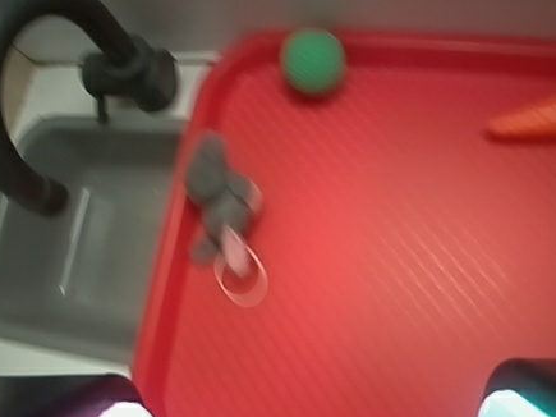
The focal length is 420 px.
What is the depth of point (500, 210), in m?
0.267
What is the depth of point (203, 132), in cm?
31.2
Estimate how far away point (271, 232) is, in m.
0.293
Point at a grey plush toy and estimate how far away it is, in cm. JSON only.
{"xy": [229, 200], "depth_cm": 27.7}
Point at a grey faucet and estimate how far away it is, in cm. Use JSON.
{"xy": [132, 70], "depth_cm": 30.6}
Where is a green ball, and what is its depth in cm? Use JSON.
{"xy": [313, 65], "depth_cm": 29.1}
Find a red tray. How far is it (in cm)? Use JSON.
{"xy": [431, 251], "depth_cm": 27.0}
